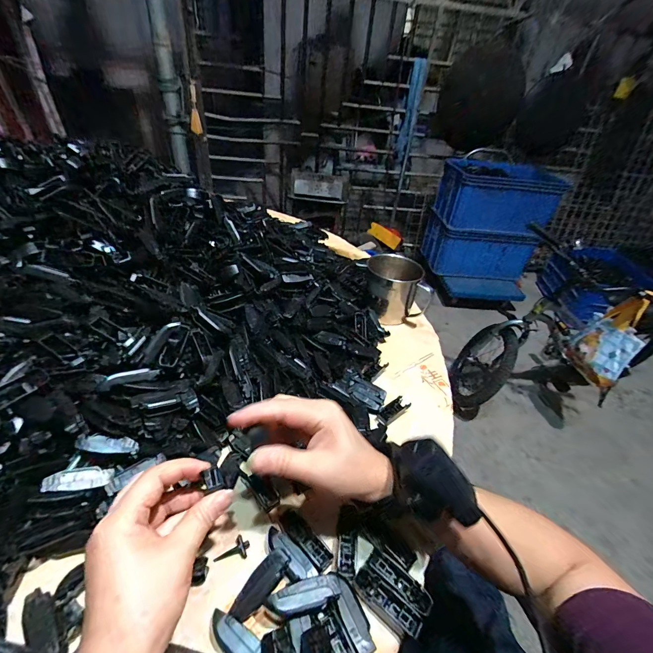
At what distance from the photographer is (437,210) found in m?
2.15

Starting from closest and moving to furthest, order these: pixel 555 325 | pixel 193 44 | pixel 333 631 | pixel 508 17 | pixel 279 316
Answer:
pixel 333 631 → pixel 279 316 → pixel 555 325 → pixel 193 44 → pixel 508 17

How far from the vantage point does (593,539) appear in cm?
112.6

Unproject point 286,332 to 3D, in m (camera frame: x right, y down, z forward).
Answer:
(-0.054, 0.008, 0.452)

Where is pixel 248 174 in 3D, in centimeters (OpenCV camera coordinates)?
(-60.7, -118.4, 265.7)

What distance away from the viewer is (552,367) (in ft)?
5.82

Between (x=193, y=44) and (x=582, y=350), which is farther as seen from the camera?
(x=193, y=44)

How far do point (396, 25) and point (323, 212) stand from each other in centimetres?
113.7

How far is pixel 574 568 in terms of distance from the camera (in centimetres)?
29.2

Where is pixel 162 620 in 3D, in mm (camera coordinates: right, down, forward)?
(-91, 163, 188)

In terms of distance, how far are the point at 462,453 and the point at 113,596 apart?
134.0cm

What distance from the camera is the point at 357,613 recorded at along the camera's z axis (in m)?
0.25

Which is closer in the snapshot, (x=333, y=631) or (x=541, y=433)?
(x=333, y=631)

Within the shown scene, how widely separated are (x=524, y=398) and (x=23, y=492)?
1.80 meters

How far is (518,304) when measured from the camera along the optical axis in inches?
86.77

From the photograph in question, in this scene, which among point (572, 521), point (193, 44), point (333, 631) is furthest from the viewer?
point (193, 44)

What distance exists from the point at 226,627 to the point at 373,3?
8.735 ft

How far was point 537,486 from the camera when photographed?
1254mm

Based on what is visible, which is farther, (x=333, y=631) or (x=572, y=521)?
(x=572, y=521)

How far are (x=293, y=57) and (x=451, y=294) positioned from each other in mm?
1864

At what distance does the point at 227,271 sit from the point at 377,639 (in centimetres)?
40.0

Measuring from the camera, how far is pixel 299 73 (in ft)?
7.44

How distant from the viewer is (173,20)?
1.73 meters
